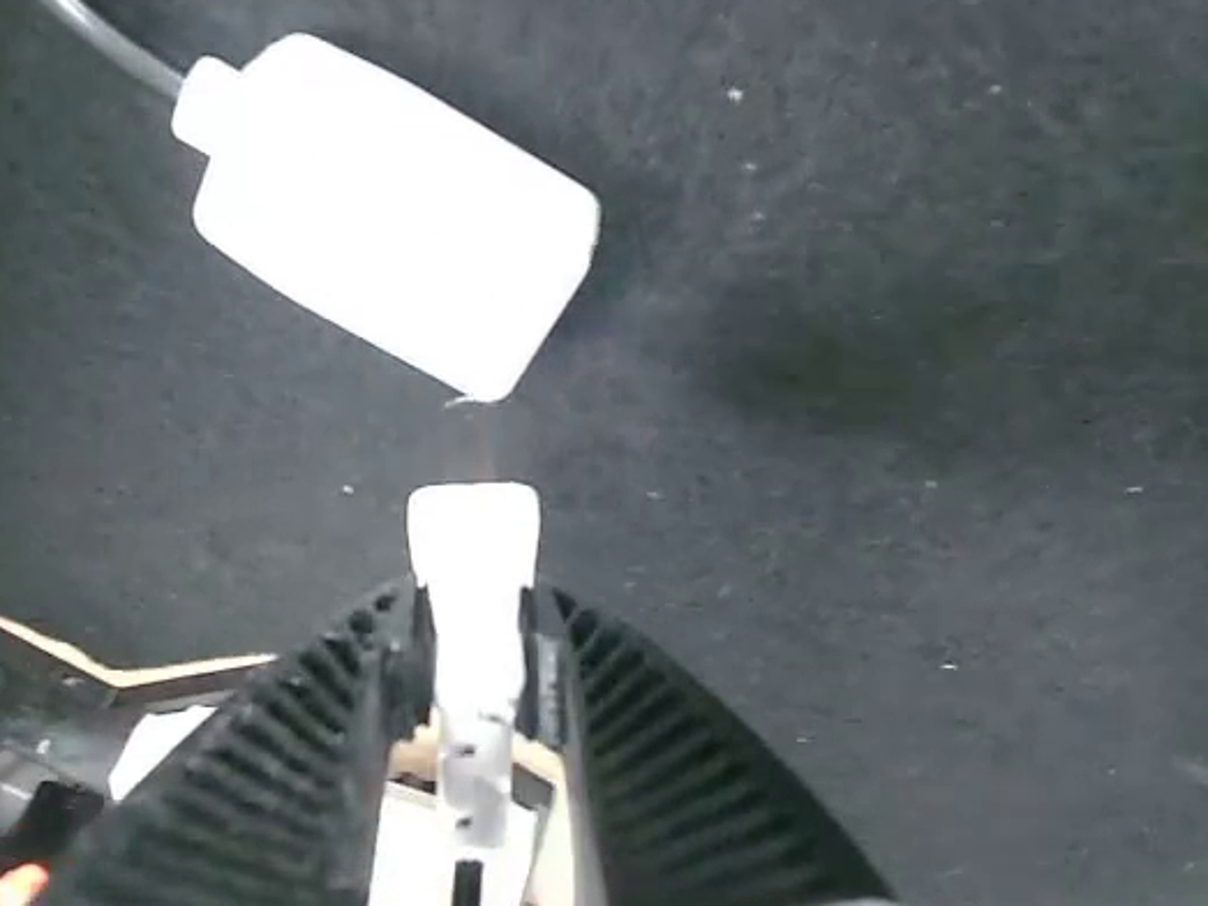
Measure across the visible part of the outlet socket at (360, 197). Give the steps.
Physical size ≈ 8.1 cm
Edge pixels: (54, 13), (557, 315)
Apparent size = √((557 − 54)² + (315 − 13)²) = 587 px
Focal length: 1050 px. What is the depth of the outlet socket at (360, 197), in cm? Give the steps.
Distance = focal length × physical size / apparent size = 1050 × 8.1 / 587 = 14.5 cm
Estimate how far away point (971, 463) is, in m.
0.171
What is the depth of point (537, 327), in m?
0.138
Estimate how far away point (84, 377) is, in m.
0.184
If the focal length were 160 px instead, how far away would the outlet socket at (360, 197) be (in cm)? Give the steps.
Distance = focal length × physical size / apparent size = 160 × 8.1 / 587 = 2.2 cm
